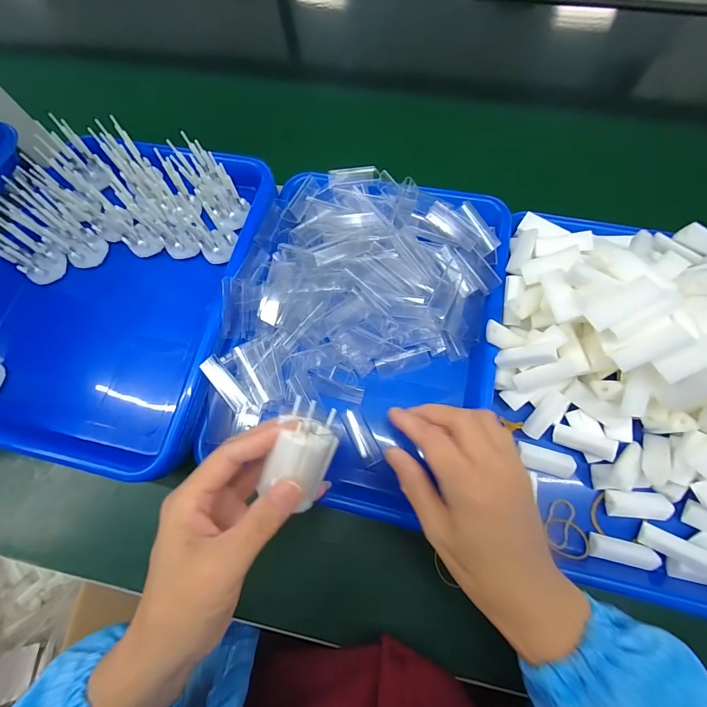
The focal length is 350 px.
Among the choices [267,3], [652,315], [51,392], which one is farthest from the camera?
[267,3]

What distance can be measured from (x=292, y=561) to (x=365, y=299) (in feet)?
0.795

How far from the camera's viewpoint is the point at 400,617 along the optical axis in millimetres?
287

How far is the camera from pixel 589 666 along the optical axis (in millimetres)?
186

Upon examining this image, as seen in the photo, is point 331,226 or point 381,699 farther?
point 331,226

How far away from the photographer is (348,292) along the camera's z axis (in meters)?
0.330

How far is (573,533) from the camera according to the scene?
0.962 feet

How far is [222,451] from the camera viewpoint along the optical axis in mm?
220

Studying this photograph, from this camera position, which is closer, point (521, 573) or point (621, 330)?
point (521, 573)

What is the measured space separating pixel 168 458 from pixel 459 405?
0.851 feet

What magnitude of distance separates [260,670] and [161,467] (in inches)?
6.87

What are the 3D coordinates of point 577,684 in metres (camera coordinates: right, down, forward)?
(0.120, 0.178, 0.187)

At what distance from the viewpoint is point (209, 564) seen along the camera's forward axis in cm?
19.5

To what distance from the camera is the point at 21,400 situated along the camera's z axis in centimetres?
36.8

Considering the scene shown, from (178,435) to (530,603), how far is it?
0.910ft

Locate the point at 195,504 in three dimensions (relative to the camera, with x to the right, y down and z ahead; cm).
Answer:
(-9.5, 9.1, 20.9)

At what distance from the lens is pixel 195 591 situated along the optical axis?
19.0 centimetres

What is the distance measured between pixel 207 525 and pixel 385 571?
17.3 cm

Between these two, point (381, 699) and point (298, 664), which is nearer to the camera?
point (381, 699)

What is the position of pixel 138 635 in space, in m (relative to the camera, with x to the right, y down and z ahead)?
(-0.116, 0.153, 0.189)

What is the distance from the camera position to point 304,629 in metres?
0.284

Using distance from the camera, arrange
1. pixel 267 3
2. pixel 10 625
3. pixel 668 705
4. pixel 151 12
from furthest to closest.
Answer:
pixel 151 12 → pixel 267 3 → pixel 10 625 → pixel 668 705

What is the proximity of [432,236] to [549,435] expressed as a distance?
0.215 m
